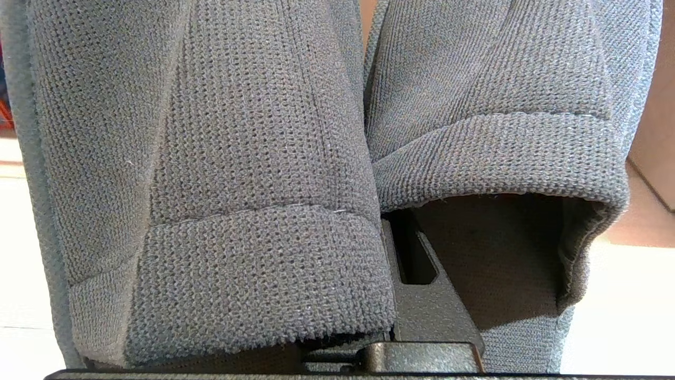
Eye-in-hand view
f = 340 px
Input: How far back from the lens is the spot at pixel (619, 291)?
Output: approx. 82.2 centimetres
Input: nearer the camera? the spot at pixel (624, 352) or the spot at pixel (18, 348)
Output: the spot at pixel (18, 348)
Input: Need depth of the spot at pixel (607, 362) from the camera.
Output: approx. 71.1 centimetres
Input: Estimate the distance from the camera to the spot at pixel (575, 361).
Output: approx. 70.4 centimetres
